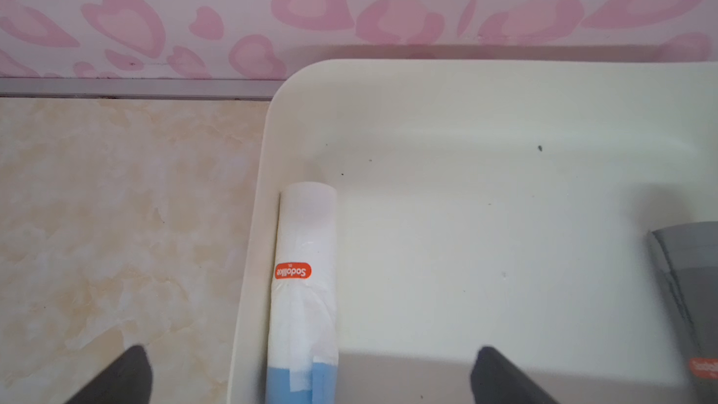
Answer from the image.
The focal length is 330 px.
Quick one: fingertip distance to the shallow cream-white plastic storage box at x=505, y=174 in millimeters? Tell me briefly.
My estimate: 248 mm.

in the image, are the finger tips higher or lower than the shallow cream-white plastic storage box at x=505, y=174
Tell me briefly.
In the image, the finger tips appear lower than the shallow cream-white plastic storage box at x=505, y=174.

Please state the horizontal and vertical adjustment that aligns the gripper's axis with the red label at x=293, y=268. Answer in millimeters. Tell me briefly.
The gripper should go 12 mm left and 63 mm down.

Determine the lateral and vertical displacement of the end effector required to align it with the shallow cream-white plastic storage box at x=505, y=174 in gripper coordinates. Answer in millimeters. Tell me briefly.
Move 163 mm right and 34 mm down.

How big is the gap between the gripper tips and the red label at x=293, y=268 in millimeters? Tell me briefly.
127 mm in a straight line.

